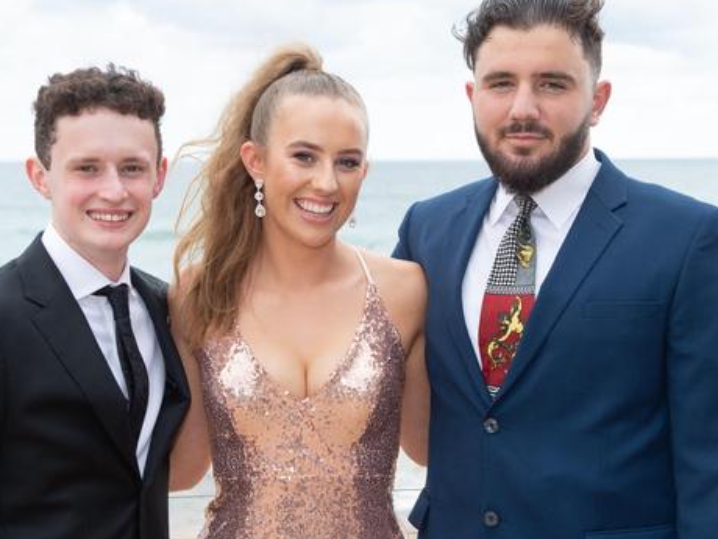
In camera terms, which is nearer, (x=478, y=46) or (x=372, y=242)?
(x=478, y=46)

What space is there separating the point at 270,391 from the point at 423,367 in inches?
15.0

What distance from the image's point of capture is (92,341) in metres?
2.24

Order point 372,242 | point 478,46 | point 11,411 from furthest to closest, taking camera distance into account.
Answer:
point 372,242 → point 478,46 → point 11,411

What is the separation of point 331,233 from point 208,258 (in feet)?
1.15

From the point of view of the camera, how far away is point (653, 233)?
236 cm

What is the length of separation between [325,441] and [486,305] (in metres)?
0.53

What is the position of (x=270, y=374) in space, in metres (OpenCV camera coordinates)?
(-0.20, 0.24, 2.75)

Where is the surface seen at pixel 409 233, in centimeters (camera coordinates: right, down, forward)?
(12, -9, 290)

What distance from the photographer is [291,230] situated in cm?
269

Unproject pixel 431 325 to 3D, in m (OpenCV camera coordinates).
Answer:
(0.16, 0.12, 2.63)

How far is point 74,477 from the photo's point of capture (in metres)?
2.18

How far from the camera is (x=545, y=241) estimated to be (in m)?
2.49

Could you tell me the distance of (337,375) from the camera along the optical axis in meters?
2.76

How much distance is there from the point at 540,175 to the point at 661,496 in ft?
2.25

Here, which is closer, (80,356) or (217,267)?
(80,356)

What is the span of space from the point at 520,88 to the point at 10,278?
1.07 m

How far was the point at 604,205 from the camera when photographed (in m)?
2.45

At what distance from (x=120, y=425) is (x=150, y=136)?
0.58 m

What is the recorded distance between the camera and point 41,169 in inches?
94.5

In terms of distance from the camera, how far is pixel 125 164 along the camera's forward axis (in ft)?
7.68

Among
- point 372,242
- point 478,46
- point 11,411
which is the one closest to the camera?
point 11,411

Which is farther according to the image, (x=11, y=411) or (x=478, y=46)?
(x=478, y=46)
